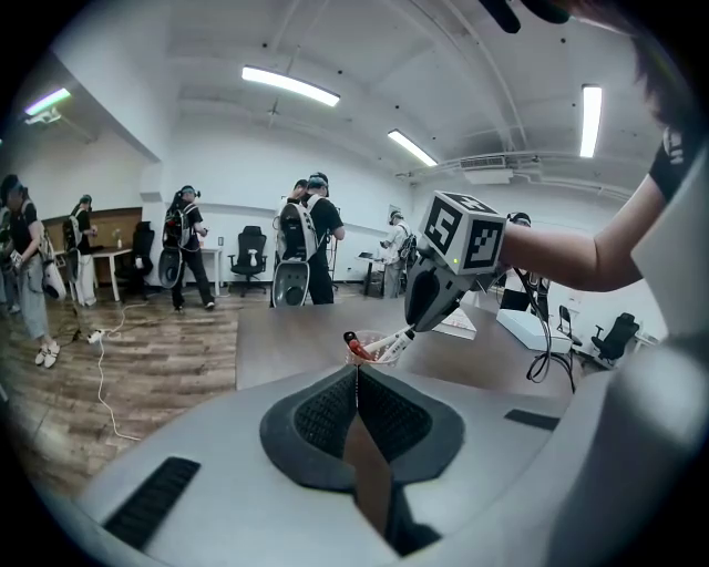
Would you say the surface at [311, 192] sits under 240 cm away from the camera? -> Yes.
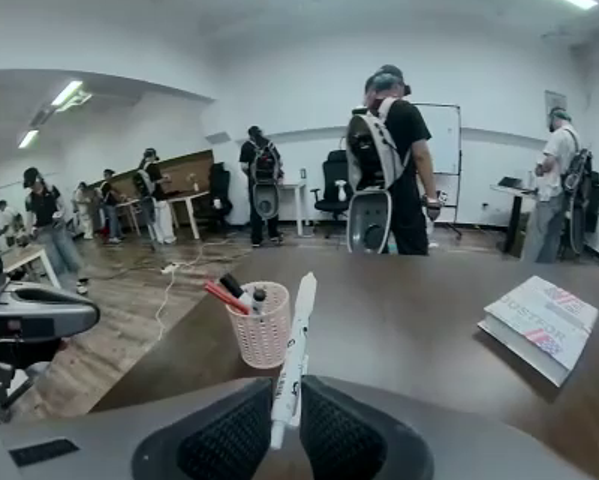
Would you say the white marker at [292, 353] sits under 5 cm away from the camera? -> No.
